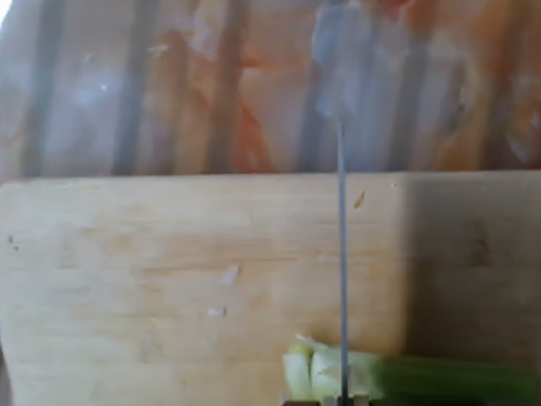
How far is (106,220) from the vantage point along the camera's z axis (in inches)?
12.46

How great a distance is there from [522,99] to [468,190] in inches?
1.90

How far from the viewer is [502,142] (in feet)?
1.010

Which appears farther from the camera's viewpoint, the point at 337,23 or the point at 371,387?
the point at 337,23

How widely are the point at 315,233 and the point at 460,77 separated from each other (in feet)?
0.301

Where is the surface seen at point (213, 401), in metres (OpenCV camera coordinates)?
(-0.024, 0.084, 0.314)

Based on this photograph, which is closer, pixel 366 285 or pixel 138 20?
pixel 366 285

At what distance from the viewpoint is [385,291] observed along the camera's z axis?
0.301 m

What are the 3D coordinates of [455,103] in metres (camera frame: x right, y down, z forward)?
(0.080, -0.043, 0.310)

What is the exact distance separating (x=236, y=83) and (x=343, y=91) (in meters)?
0.047

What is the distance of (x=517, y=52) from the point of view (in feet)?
1.002

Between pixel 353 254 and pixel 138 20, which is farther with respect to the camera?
pixel 138 20

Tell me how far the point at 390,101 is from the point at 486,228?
0.069 meters

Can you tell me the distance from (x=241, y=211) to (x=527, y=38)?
0.142 m

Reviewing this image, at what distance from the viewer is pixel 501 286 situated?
0.295 meters

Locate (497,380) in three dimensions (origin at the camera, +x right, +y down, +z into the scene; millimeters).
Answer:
(92, 72, 290)

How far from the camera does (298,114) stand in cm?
32.1

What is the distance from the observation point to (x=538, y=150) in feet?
1.003

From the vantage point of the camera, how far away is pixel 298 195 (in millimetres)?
305

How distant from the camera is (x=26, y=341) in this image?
32.5cm

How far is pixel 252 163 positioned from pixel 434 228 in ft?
0.278
